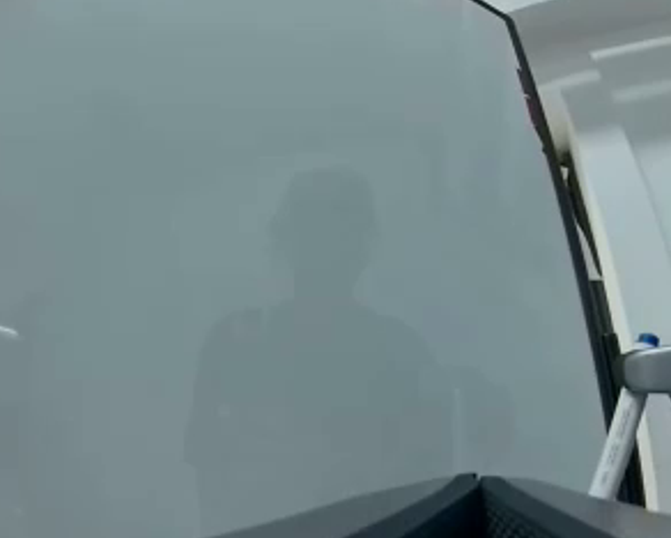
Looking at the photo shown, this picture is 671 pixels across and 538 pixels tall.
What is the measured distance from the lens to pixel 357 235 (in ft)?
0.835

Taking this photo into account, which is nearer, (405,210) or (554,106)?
(405,210)

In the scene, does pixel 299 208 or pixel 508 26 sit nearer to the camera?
pixel 299 208

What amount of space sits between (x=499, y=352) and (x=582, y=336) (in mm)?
116

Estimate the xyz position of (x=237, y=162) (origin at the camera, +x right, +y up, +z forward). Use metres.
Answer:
(-0.069, 0.073, 0.253)

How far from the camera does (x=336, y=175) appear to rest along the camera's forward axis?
0.270 m

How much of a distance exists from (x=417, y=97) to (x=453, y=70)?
0.096m

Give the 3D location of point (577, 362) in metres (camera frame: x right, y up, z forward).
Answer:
(0.222, -0.088, 0.262)

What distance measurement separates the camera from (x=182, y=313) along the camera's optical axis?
0.207 m

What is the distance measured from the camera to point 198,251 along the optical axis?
0.731ft

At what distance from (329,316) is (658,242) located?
627mm

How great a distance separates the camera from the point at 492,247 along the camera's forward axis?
28.7 cm

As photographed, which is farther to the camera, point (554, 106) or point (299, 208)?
point (554, 106)

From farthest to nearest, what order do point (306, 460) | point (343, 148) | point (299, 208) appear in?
point (343, 148)
point (299, 208)
point (306, 460)

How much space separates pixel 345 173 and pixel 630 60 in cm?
92.7

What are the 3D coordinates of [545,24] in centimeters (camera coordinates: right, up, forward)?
(50.6, 70.6, 73.9)

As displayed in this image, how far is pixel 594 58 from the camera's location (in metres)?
0.688

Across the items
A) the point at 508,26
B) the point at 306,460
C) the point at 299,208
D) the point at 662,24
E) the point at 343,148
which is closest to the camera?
the point at 306,460

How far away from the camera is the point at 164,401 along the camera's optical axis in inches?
7.35

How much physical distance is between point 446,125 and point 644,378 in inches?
11.63

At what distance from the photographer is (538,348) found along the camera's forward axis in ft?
0.843

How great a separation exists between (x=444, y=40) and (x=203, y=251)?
1.282ft

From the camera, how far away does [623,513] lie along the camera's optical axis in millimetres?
51
